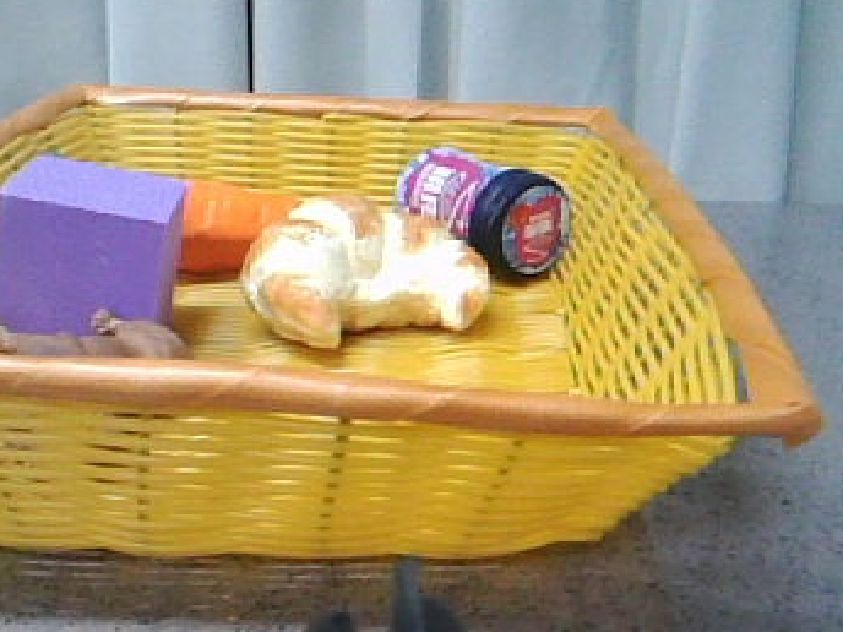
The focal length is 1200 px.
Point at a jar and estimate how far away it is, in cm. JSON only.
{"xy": [503, 211], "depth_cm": 52.4}
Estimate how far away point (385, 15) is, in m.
0.731
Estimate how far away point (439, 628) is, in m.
0.106
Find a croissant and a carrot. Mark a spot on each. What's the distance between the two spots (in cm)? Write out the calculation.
Croissant: at (346, 263), depth ~ 47.2 cm
Carrot: at (226, 214), depth ~ 53.2 cm
Offset across the image ~ 6.0 cm
Depth offset = 53.2 - 47.2 = 6.0 cm
Total distance = sqrt(offset across the image**2 + depth offset**2) = sqrt(6.0**2 + 6.0**2) = 8.5 cm
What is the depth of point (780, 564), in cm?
34.0
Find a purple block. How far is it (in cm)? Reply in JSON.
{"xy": [84, 231], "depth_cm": 42.5}
